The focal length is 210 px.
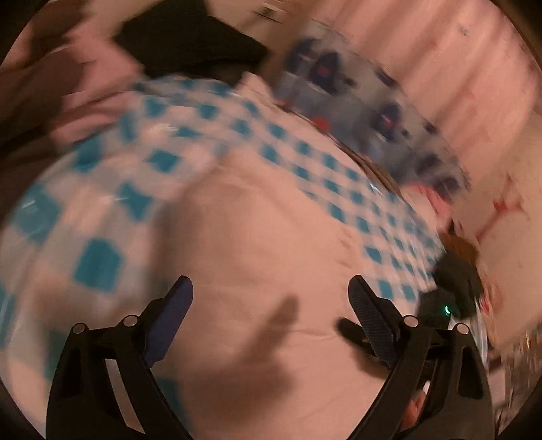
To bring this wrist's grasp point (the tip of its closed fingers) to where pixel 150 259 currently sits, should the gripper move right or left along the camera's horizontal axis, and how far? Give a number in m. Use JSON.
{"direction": "left", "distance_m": 0.123}

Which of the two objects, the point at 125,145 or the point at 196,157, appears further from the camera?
the point at 196,157

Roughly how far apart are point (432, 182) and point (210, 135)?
1277mm

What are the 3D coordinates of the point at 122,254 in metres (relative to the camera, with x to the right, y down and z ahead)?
(-0.149, 0.034, 0.171)

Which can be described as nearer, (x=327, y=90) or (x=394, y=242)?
(x=394, y=242)

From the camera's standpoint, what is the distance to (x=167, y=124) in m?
0.334

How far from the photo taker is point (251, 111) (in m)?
0.495

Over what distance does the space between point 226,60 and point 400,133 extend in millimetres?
809

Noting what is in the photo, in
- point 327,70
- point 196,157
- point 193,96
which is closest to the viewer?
point 196,157

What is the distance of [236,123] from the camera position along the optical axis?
1.464ft

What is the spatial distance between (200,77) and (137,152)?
1.093 feet

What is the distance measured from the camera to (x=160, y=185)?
0.262 meters

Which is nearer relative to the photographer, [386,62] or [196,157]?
[196,157]

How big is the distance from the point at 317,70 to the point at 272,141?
1.468ft

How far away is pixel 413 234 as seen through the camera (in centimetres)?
67.5

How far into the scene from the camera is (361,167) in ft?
2.318

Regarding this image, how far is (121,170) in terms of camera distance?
0.223 metres

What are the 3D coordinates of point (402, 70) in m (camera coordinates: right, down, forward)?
(0.583, -0.661, 0.591)

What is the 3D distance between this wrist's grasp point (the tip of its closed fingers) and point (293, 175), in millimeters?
413

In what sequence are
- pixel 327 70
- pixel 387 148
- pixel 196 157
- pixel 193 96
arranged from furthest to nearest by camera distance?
pixel 387 148 > pixel 327 70 > pixel 193 96 > pixel 196 157

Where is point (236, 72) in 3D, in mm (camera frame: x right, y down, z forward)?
(-95, -434, 491)

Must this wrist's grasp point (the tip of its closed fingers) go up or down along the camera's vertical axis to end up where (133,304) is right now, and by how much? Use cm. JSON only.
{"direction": "down", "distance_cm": 4.2}

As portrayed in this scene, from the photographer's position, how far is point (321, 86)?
2.352ft

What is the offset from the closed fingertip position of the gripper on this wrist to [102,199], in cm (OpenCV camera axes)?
(-18.8, -5.9, 4.8)

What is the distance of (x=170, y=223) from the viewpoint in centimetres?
22.0

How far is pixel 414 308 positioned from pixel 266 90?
791mm

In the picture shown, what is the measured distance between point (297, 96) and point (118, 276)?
0.841 meters
